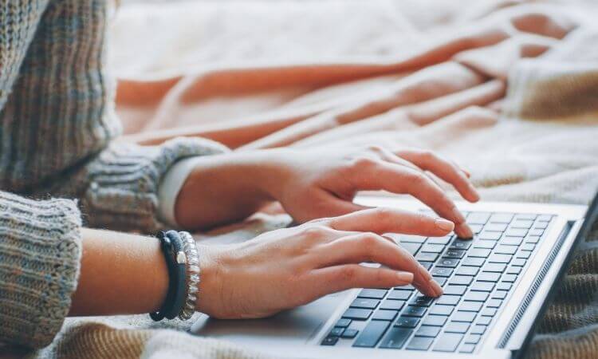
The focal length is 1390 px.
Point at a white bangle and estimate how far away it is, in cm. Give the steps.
Location: (190, 275)
Opposite edges: (190, 234), (190, 317)
Apparent span = 317 − 234 = 83 px
Real span ≈ 6.9 cm
Distance from the camera = focal length × real span / apparent span = 1390 × 6.9 / 83 = 115.6 cm
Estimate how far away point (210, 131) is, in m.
1.711
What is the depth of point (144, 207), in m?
1.454
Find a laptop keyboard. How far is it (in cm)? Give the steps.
Location: (460, 282)
Opposite edges: (323, 345), (551, 218)
Apparent span = √((551 − 323)² + (345 − 218)²) = 261 px
Real span ≈ 21.6 cm
Distance from the camera = focal length × real span / apparent span = 1390 × 21.6 / 261 = 115.0 cm
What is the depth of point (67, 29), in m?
1.473
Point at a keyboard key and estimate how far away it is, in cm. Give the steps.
Location: (371, 334)
Opposite edges: (353, 345), (387, 321)
Apparent span = √((387 − 353)² + (345 − 321)²) = 42 px
Real span ≈ 3.3 cm
Distance from the camera = focal length × real span / apparent span = 1390 × 3.3 / 42 = 109.2 cm
